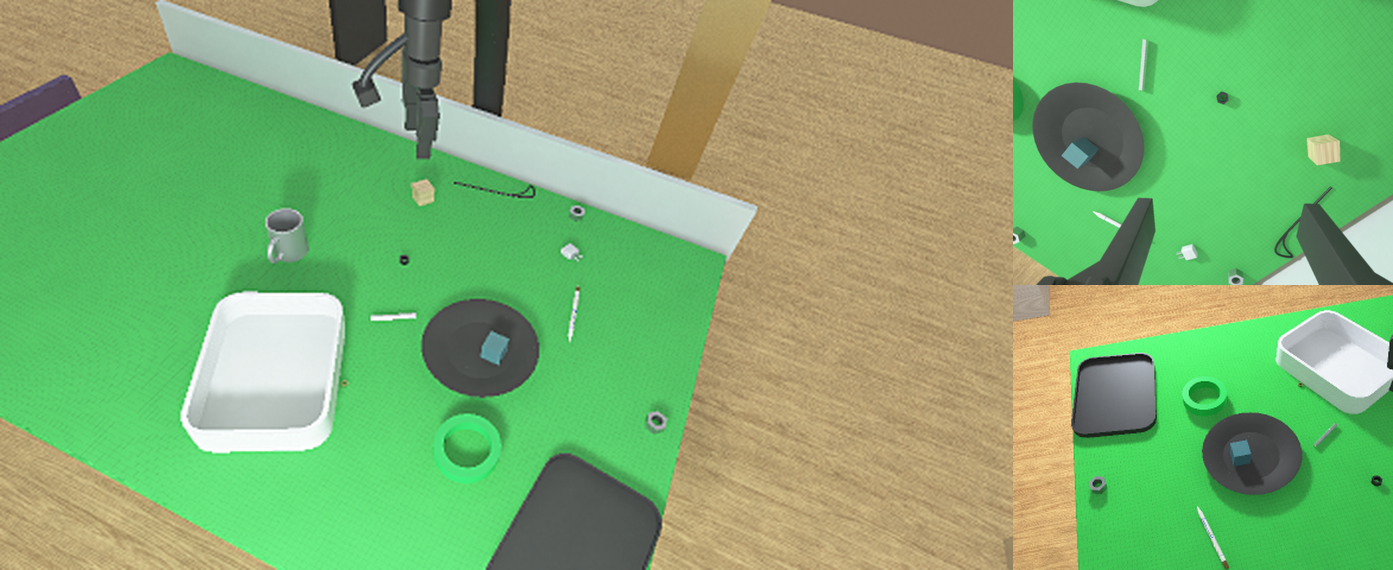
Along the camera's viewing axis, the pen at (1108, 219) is 46.8 cm out.
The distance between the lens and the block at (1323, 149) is 35.2 cm.
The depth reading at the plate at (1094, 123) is 40.2 cm.
